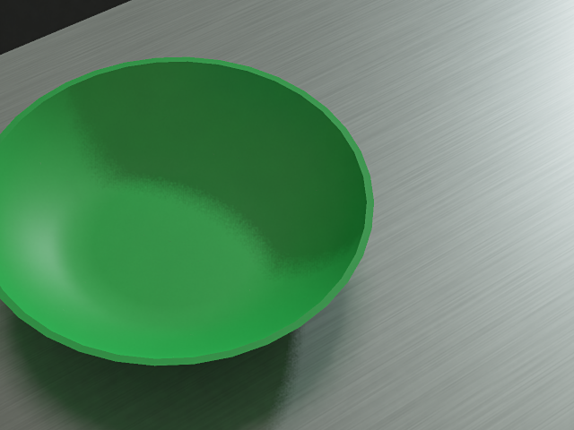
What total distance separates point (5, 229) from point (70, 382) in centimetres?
7.0

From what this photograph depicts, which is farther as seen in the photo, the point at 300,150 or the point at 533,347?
the point at 300,150

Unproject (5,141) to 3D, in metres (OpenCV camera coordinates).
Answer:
(-0.119, -0.031, 0.513)

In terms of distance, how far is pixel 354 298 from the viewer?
505 millimetres

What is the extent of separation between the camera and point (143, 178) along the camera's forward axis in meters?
0.539

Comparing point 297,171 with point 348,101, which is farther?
point 348,101

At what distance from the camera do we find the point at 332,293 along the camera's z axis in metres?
0.466

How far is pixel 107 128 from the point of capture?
543 millimetres

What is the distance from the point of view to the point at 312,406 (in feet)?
1.549

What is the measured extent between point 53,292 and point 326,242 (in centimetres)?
11.3

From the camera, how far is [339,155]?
0.520 meters

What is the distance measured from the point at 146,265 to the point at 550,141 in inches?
7.78

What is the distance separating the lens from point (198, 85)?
54.8 cm

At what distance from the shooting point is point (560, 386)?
48.1 centimetres

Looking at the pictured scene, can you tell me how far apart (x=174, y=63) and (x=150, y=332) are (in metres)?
0.130

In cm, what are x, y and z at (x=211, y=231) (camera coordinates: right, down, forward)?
(-3.2, 0.7, 52.1)
